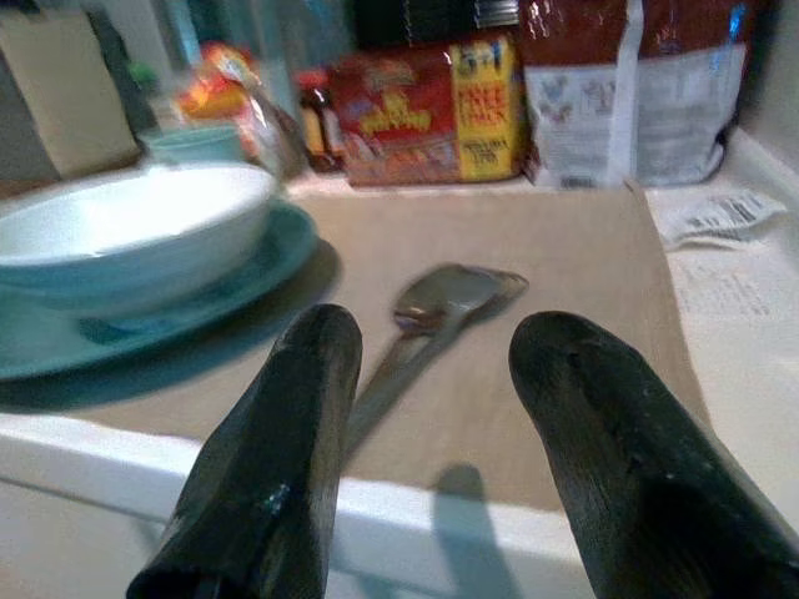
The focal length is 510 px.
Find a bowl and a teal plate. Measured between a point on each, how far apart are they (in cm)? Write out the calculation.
Bowl: at (204, 144), depth ≈ 42.1 cm
Teal plate: at (65, 340), depth ≈ 27.6 cm
Offset across the image ≈ 15.0 cm
Depth offset = 42.1 − 27.6 = 14.5 cm
Total distance = √(offset across the image² + depth offset²) = √(15.0² + 14.5²) = 20.9 cm
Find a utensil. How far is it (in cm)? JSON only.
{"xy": [453, 296], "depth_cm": 25.9}
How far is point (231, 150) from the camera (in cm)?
44.0
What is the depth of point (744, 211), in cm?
30.7
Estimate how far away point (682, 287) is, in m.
0.262
